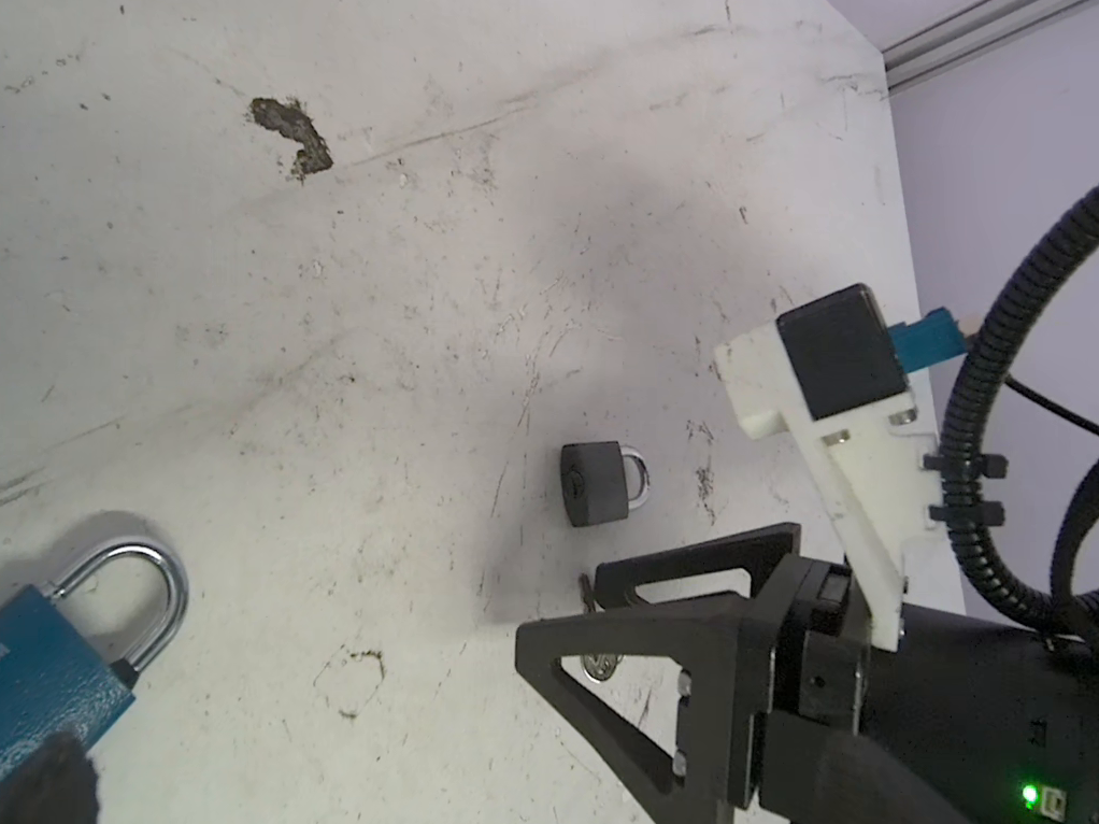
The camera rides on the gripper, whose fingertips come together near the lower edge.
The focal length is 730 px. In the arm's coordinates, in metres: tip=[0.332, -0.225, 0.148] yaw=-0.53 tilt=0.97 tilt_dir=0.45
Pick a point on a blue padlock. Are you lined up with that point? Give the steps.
Blue padlock: pixel (23, 684)
Spot straight below the gripper: (141, 696)
Offset right in the picture ≈ -0.030 m
Offset up in the picture ≈ 0.006 m
Picture right, in the arm's axes = (cos(yaw), sin(yaw)) = (cos(-0.53), sin(-0.53)) = (0.863, -0.506)
Picture up, in the arm's axes = (-sin(yaw), cos(yaw)) = (0.506, 0.863)
Move = offset right * picture right + offset up * picture up = -0.030 * (0.863, -0.506) + 0.006 * (0.506, 0.863) = (-0.023, 0.020) m
New position = tip + move = (0.332, -0.225) + (-0.023, 0.020) = (0.309, -0.205) m
Distance to move = sqrt((-0.023)^2 + 0.020^2) = 0.030 m
Lined up (within 0.02 m)? 0.030 >= 0.02, so no
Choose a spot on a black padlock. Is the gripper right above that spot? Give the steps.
Black padlock: pixel (588, 465)
Spot straight below the gripper: (141, 696)
Offset right in the picture ≈ 0.163 m
Offset up in the picture ≈ 0.071 m
Picture right, in the arm's axes = (cos(yaw), sin(yaw)) = (cos(-0.53), sin(-0.53)) = (0.863, -0.506)
Picture up, in the arm's axes = (-sin(yaw), cos(yaw)) = (0.506, 0.863)
Move = offset right * picture right + offset up * picture up = 0.163 * (0.863, -0.506) + 0.071 * (0.506, 0.863) = (0.177, -0.021) m
New position = tip + move = (0.332, -0.225) + (0.177, -0.021) = (0.509, -0.246) m
Distance to move = sqrt(0.177^2 + (-0.021)^2) = 0.178 m
Lined up (within 0.02 m)? 0.178 >= 0.02, so no
